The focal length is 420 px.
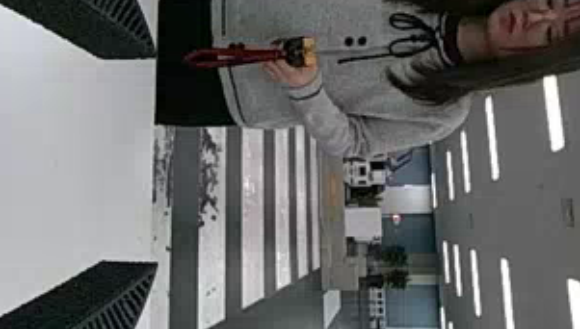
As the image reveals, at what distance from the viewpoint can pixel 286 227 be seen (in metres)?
4.54

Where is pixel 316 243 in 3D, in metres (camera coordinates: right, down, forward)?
(0.409, 1.179, 6.265)

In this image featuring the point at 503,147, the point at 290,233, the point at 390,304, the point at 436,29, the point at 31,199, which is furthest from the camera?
the point at 390,304

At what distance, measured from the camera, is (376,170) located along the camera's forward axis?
32.653ft

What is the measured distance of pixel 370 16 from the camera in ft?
2.89

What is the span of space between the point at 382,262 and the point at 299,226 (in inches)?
411.51

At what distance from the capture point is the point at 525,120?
4725mm

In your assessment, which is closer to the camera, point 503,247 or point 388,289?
point 503,247

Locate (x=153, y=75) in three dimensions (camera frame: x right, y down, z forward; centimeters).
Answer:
(-24.1, -15.7, 74.3)

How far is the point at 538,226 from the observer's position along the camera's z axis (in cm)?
445.9

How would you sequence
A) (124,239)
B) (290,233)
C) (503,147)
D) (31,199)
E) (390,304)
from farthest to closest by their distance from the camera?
(390,304) → (503,147) → (290,233) → (124,239) → (31,199)

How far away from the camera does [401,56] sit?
87.2cm

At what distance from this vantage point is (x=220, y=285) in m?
2.82

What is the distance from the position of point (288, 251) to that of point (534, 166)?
284.1 centimetres

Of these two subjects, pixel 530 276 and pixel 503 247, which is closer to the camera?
pixel 530 276

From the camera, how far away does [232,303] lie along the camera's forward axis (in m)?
3.00

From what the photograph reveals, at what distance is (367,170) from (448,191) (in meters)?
3.04

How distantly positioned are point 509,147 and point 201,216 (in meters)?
4.42

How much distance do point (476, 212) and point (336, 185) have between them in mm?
2682

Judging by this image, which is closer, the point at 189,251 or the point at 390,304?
the point at 189,251

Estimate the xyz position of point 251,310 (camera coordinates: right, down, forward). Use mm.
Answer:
(-305, 1173, 3375)

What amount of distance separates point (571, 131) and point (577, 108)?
0.748ft

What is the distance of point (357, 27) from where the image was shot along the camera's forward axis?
2.902ft
